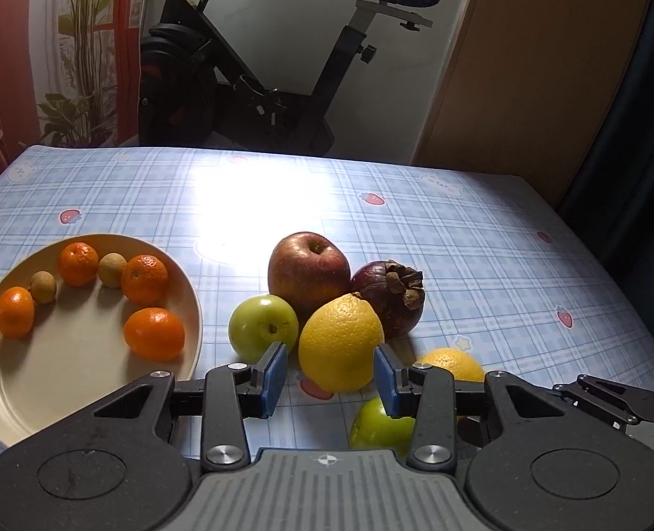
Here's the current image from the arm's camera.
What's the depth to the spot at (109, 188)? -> 34.2 centimetres
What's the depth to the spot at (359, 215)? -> 38.9 centimetres
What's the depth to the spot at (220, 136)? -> 115.2 centimetres
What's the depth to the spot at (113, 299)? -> 24.0 centimetres
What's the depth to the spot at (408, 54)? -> 102.1 centimetres
